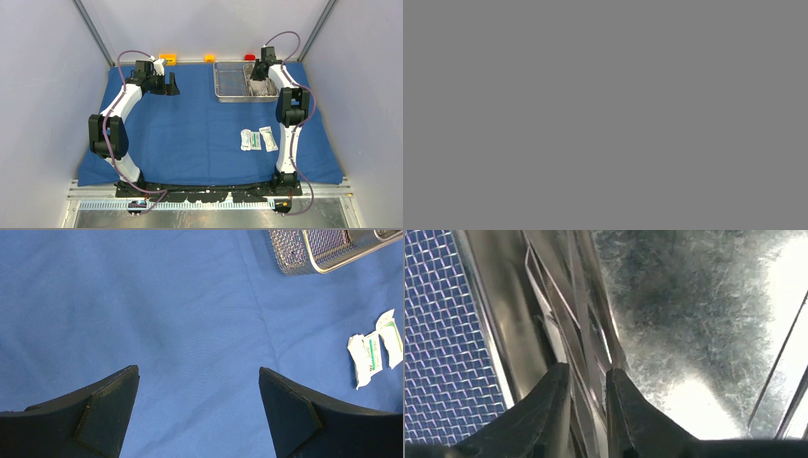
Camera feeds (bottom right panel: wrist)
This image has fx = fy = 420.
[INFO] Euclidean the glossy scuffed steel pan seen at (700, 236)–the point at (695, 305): 0.029 meters.
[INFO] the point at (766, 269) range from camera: 0.169 meters.
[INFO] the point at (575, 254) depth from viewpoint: 0.183 meters.
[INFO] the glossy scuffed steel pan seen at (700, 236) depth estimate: 0.172 meters.
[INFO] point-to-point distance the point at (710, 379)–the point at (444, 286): 0.139 meters.
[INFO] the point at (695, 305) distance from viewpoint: 0.180 meters.
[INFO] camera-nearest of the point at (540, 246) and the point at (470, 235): The point at (470, 235).
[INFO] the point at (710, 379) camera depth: 0.188 meters.
